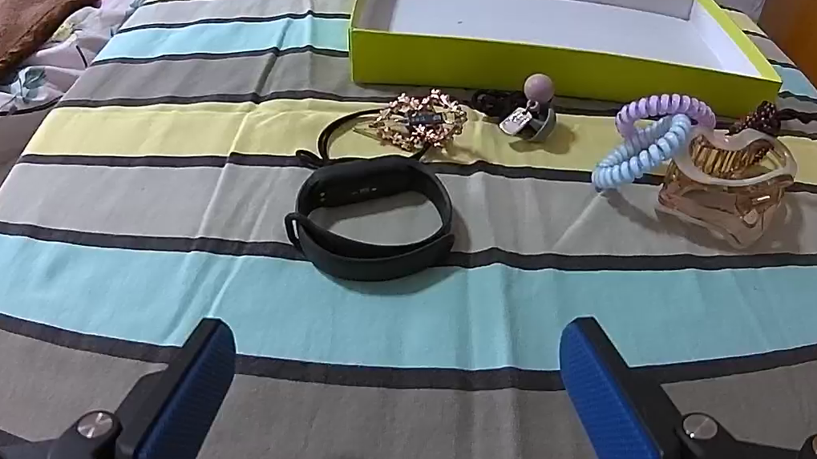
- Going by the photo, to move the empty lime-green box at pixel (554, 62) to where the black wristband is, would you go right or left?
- left
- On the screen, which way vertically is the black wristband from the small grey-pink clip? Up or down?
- down
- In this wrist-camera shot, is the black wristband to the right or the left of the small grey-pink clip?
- left
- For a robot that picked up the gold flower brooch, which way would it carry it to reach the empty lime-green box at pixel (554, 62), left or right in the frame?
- right
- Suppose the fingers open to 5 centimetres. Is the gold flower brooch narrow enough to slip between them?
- yes
